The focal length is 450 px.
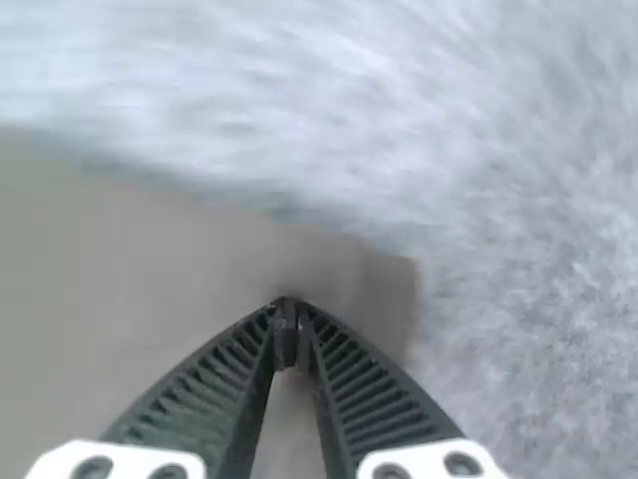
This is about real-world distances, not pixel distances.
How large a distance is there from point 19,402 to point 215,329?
0.224ft

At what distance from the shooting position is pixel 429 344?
0.146m

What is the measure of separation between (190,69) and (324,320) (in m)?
0.082

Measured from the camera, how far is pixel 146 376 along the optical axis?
146mm

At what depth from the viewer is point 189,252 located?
14.1 cm

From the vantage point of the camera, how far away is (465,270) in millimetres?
142

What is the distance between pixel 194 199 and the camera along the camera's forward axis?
13.9cm

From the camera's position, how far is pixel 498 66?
0.134 metres

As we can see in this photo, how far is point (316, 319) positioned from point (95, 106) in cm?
9.0

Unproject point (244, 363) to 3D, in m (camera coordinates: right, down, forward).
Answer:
(-0.016, 0.030, 0.106)

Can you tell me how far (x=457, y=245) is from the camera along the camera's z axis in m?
0.141

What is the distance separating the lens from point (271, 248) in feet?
0.462

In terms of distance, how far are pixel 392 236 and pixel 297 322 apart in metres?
0.041

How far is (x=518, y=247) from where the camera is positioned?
141 millimetres

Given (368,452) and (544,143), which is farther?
(544,143)

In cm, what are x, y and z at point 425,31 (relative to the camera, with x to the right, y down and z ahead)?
(3.2, -5.9, 13.2)

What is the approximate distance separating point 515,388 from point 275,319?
0.084 metres

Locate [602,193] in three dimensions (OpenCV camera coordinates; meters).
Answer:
(0.088, -0.013, 0.138)

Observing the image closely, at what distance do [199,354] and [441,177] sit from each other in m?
0.086

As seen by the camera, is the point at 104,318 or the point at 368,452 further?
the point at 104,318
